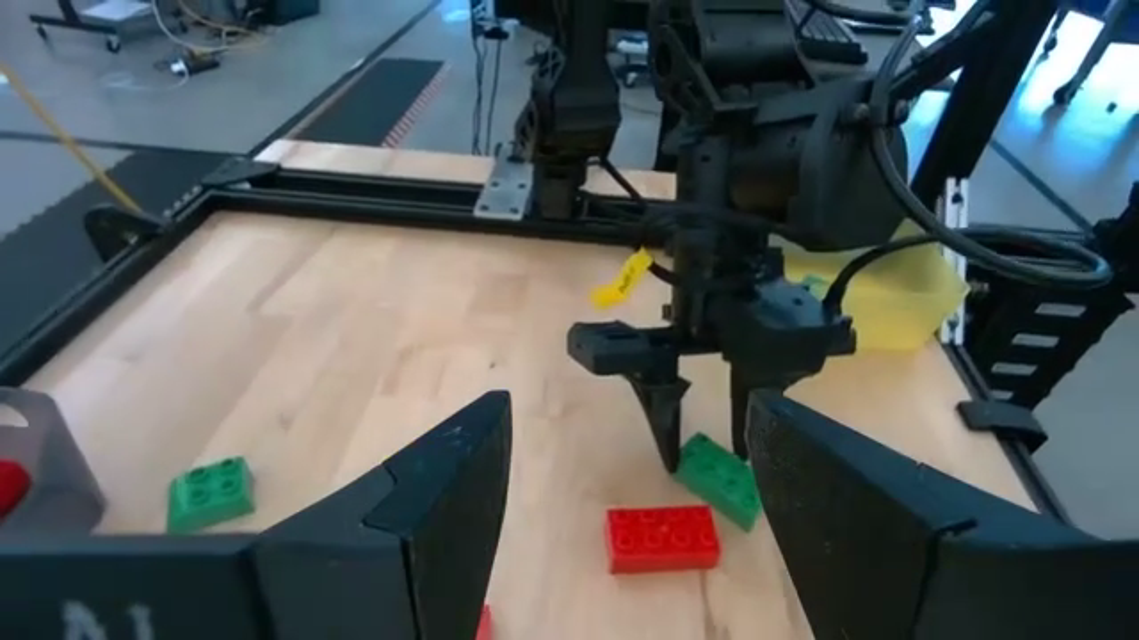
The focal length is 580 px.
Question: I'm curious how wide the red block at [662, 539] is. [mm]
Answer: Approx. 34 mm

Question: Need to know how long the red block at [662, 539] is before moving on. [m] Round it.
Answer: Approx. 0.06 m

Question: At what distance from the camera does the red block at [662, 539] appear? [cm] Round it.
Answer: Approx. 33 cm

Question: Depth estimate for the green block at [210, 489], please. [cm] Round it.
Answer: Approx. 34 cm

